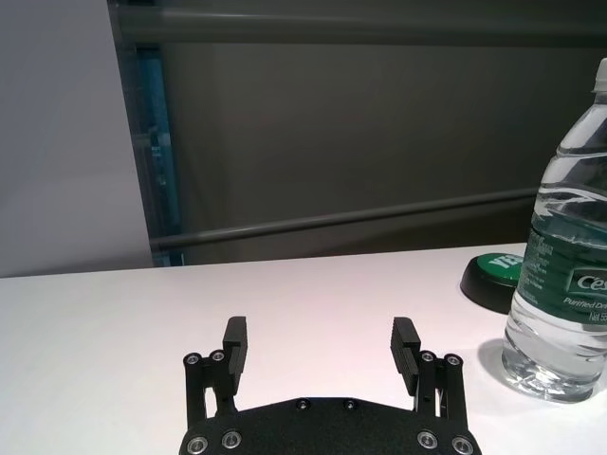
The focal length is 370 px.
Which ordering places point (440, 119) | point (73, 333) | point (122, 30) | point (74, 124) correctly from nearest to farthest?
1. point (73, 333)
2. point (74, 124)
3. point (122, 30)
4. point (440, 119)

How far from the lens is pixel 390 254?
0.500 meters

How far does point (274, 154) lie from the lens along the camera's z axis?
34.65 inches

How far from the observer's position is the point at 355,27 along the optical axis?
60.5 cm

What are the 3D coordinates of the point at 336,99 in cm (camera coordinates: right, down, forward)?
(8.5, -30.3, 87.7)

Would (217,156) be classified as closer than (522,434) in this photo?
No

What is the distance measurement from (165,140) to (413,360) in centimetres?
78.9

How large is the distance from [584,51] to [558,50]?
3.70 inches

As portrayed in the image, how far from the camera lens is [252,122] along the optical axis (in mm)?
841

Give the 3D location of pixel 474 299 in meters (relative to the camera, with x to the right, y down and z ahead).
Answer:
(0.182, 0.076, 0.387)

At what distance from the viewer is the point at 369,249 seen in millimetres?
1069

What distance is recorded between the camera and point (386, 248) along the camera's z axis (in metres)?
1.084

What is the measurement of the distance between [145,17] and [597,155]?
54.1 centimetres

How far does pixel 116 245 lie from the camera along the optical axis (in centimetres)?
48.0

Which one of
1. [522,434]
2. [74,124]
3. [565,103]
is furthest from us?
[565,103]

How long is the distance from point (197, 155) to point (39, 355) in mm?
583

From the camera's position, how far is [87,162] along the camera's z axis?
0.438 metres

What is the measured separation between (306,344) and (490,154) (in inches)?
37.69

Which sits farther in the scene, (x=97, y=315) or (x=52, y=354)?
(x=97, y=315)

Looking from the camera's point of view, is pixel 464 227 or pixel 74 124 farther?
pixel 464 227

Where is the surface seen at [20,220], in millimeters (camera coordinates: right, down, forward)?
(-336, -8, 442)

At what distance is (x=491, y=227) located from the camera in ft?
3.828

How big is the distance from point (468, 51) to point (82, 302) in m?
0.999
